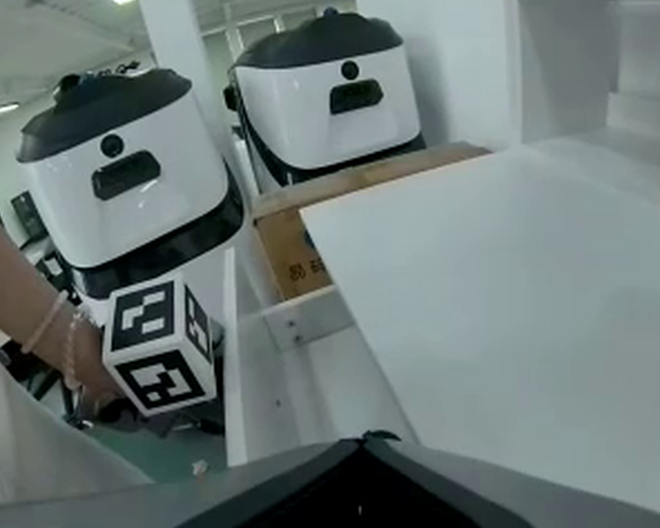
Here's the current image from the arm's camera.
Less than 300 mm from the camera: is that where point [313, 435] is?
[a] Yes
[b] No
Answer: [b]
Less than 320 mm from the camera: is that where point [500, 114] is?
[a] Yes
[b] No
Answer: [b]
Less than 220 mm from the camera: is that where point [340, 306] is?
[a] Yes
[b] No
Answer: [b]
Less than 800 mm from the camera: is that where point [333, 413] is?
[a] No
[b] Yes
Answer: [b]
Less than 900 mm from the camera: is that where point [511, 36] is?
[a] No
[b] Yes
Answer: [b]
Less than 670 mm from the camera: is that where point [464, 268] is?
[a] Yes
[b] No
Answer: [a]
